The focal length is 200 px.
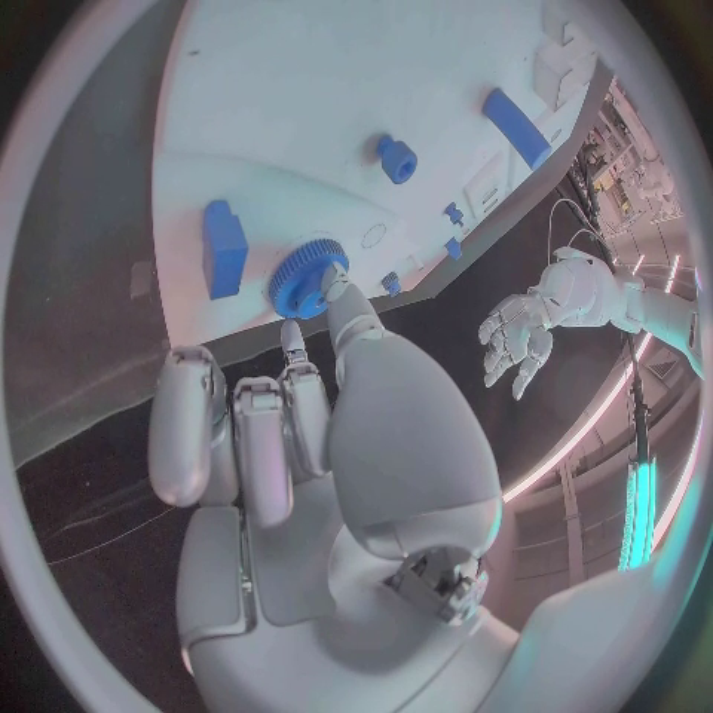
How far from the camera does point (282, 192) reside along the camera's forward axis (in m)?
0.073

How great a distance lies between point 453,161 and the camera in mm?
106

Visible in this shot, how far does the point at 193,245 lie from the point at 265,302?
0.073 metres

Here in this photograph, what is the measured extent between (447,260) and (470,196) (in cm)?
22.3

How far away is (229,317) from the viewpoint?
12.2cm

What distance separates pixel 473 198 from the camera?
6.42 inches

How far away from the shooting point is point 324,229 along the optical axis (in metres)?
0.111

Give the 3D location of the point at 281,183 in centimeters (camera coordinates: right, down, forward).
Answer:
(-2.8, -5.7, 6.9)

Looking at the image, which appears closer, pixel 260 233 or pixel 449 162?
pixel 260 233

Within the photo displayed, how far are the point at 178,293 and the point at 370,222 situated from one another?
0.404 ft

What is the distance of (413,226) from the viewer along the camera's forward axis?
6.67 inches

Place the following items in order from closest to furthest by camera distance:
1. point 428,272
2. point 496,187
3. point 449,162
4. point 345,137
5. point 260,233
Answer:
1. point 345,137
2. point 260,233
3. point 449,162
4. point 496,187
5. point 428,272

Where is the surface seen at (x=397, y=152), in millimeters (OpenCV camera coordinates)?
(18, -62, 60)

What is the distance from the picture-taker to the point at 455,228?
0.231 m

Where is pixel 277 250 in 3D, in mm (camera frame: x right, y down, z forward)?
(-41, -47, 102)

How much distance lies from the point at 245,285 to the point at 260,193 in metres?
0.053

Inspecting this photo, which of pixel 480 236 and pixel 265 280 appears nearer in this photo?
pixel 265 280

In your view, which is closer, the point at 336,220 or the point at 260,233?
the point at 260,233

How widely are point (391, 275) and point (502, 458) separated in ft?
4.241

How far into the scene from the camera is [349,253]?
0.491 feet

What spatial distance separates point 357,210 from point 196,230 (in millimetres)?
89

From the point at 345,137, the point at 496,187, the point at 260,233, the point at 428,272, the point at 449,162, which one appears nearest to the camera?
the point at 345,137

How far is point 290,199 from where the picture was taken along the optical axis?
0.079 metres
